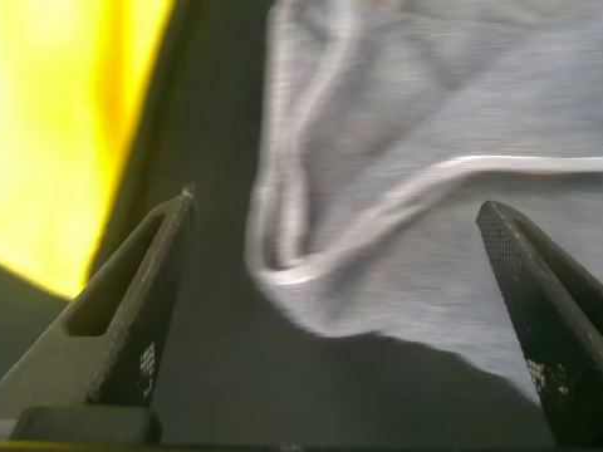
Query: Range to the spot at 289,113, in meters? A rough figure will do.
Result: The camera is 0.20 m from the spot at 289,113.
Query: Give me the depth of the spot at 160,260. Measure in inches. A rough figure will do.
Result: About 4 in from the camera.
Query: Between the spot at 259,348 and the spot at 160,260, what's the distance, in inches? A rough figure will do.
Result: 5 in or so.
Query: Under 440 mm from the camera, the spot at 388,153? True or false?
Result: true
